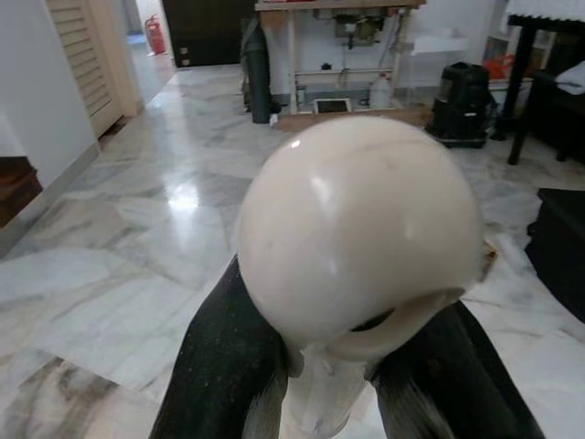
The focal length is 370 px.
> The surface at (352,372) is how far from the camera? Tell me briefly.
3.1 in from the camera.
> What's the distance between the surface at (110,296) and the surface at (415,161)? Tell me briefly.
Best guess: 50.4 in.
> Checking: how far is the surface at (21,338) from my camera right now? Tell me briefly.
Roughly 40.9 in.
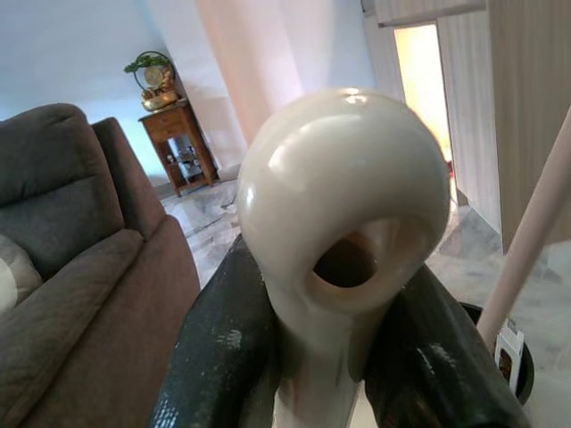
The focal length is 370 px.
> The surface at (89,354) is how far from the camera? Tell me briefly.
32.2 in from the camera.
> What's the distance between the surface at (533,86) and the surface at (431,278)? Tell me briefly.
Best guess: 46.3 in.
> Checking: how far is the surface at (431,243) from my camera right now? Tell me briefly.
Roughly 2.4 in.
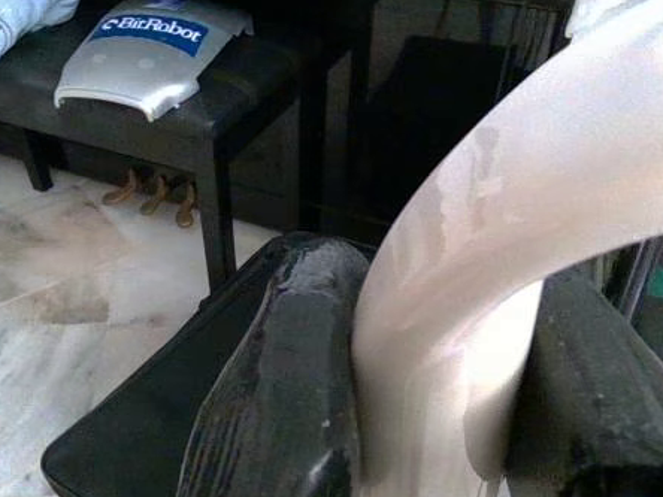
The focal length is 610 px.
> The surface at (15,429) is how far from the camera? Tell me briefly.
35.3 in from the camera.
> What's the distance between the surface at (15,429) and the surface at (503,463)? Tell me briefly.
Best guess: 38.8 in.
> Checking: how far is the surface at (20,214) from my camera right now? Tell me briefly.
Roughly 50.7 in.
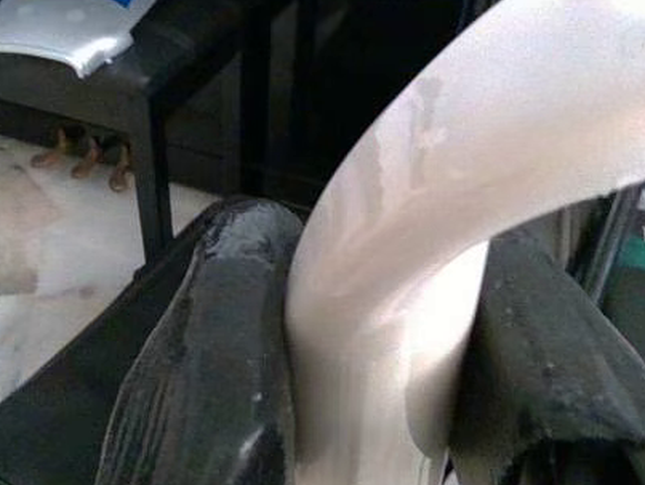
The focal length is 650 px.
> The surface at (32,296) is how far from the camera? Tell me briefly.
40.4 in from the camera.
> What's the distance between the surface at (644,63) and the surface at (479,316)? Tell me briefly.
Best guess: 1.1 in.
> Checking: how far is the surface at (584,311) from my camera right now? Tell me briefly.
Roughly 2.8 in.
